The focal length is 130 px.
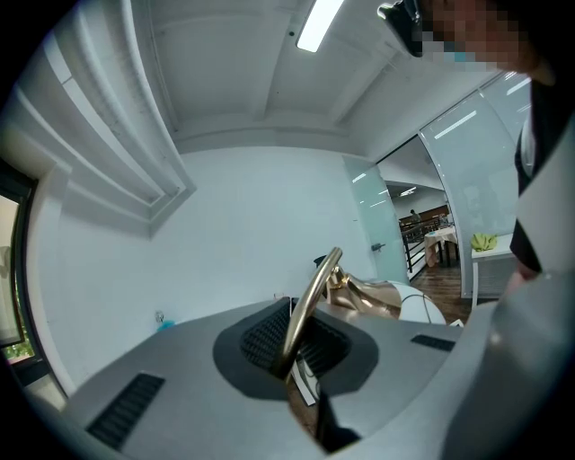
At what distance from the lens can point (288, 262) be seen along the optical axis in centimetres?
128.4

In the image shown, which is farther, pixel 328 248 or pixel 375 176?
pixel 375 176

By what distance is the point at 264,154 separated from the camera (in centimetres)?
142.5

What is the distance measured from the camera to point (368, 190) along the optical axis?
1783mm

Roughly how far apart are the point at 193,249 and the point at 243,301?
645 mm

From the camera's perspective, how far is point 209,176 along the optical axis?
1212mm

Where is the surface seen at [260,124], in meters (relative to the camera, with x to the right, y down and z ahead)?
(-0.389, -1.514, 1.630)

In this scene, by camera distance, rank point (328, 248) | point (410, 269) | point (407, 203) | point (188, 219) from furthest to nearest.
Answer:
1. point (407, 203)
2. point (410, 269)
3. point (328, 248)
4. point (188, 219)

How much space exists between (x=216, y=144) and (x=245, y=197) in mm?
887

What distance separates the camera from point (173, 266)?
98.1cm

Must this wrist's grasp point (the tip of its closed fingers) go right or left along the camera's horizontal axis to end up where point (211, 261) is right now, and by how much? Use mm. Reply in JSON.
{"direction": "left", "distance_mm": 687}

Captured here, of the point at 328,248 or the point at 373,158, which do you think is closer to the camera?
the point at 328,248

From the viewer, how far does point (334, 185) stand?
1.617 m

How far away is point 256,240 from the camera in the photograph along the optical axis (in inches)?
48.70

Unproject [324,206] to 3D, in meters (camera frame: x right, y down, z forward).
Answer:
(0.419, -0.276, 1.513)

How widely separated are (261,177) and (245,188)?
0.214 metres

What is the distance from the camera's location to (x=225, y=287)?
3.565 feet

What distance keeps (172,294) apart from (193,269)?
32.1 centimetres

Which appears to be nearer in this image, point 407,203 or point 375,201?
point 375,201

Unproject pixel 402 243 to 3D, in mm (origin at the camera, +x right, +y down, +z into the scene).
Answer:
(1795, 216, 1748)

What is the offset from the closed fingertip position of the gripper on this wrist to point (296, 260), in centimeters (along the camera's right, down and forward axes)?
(6.8, 24.1, 119.7)

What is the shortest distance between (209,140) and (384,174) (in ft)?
10.057

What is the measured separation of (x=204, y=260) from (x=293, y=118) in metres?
2.346

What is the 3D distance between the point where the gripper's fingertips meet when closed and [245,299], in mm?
1219

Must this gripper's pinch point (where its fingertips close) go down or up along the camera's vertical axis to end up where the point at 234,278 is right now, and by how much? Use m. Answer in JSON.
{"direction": "down", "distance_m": 0.382}

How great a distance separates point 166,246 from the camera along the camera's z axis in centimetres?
99.0

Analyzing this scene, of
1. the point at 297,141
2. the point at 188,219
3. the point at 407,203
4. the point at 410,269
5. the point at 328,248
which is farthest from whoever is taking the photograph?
the point at 407,203
